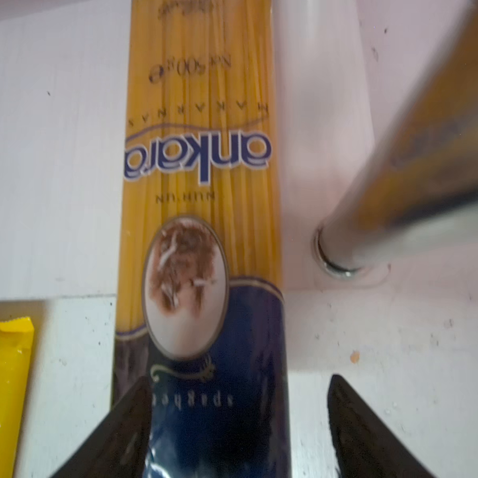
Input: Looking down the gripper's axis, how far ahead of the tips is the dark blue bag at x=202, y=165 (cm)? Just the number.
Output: 6.4
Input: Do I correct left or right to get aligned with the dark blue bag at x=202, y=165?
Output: left
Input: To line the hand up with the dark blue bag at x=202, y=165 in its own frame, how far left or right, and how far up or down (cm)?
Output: left 1.8, up 6.0
